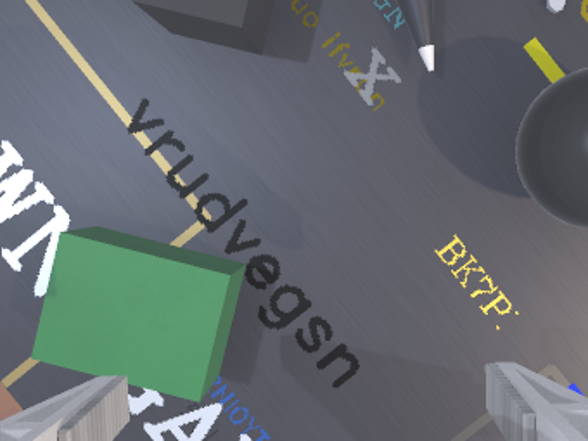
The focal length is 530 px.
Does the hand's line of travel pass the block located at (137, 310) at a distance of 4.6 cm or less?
No
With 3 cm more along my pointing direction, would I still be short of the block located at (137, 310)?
Yes
